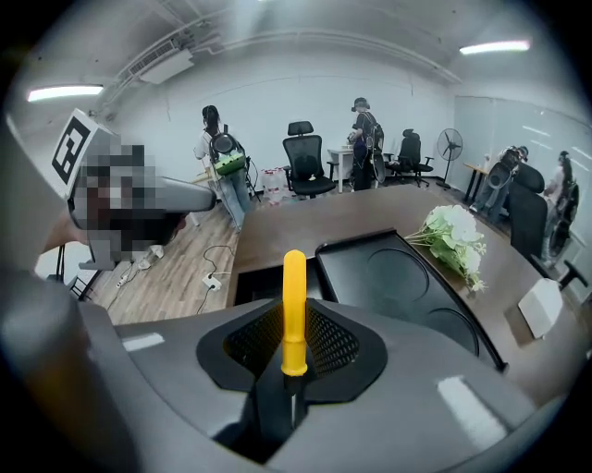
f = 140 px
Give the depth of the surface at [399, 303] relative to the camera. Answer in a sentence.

The depth is 12.0 centimeters.

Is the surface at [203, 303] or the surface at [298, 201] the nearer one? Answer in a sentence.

The surface at [298, 201] is in front.

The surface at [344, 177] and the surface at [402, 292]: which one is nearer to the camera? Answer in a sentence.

The surface at [402, 292] is closest.

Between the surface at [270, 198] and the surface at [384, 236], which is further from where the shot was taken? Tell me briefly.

Looks like the surface at [270, 198].

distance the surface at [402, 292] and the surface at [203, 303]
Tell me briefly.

roughly 139.5 centimeters

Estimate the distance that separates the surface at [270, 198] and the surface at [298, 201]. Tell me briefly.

About 207.9 centimeters apart.

